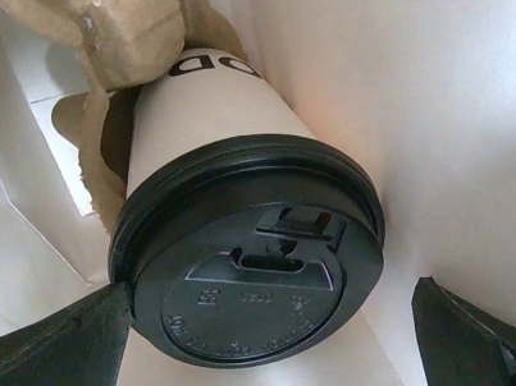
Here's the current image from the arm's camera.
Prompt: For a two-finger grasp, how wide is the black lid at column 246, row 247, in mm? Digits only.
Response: 76

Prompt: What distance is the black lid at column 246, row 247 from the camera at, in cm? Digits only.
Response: 13.5

